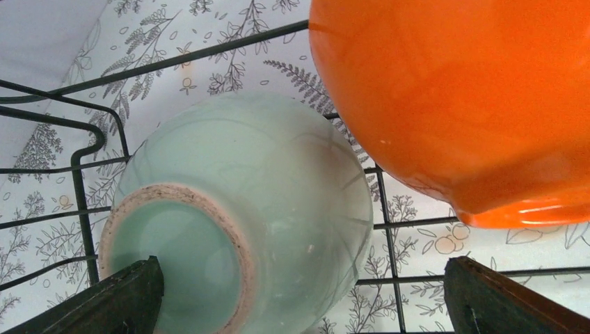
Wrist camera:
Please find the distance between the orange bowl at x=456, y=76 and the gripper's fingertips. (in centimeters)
~7.1 cm.
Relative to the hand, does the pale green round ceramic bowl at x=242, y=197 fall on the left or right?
Left.
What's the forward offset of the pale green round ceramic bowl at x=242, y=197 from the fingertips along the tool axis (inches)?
~0.3 in.
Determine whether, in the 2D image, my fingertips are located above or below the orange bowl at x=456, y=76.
Below.
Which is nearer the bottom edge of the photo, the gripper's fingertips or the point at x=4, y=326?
The point at x=4, y=326.
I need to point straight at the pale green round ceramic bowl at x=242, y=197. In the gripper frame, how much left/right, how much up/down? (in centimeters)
1.8 cm left / 2.4 cm up.
